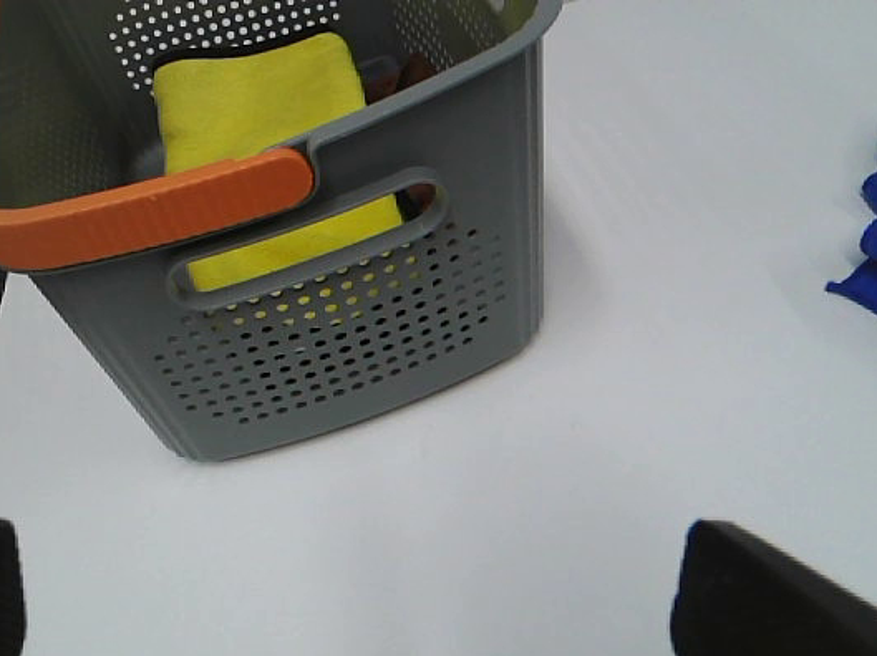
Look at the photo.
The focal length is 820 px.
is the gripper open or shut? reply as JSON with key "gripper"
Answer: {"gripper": "open"}
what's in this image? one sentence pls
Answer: A grey plastic basket with an orange handle and yellow fabric inside sits on a white surface, with part of something blue at the right edge and dark gripper fingers at the bottom corners.
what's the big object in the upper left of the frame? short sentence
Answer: It's a grey plastic basket with holes in its sides.
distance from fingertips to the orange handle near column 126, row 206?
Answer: Around 202 millimeters.
